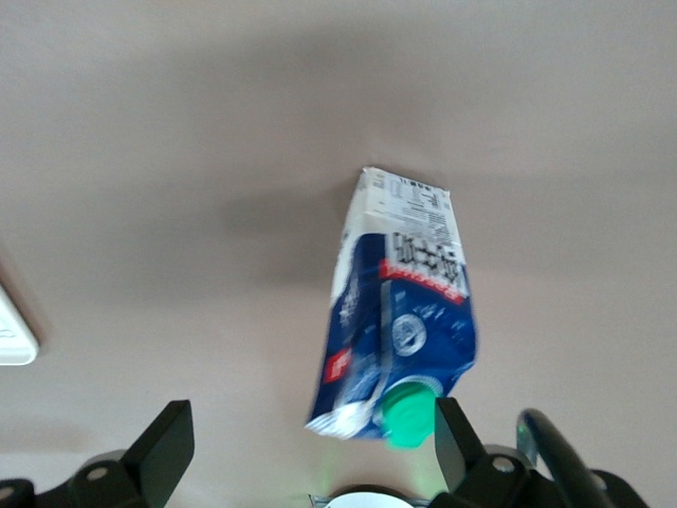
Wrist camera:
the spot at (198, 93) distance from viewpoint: 32.7 centimeters
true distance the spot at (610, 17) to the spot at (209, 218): 34.9 centimeters
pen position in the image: not found
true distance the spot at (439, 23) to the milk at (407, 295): 20.3 centimeters
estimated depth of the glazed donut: no glazed donut in this image
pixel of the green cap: (407, 414)
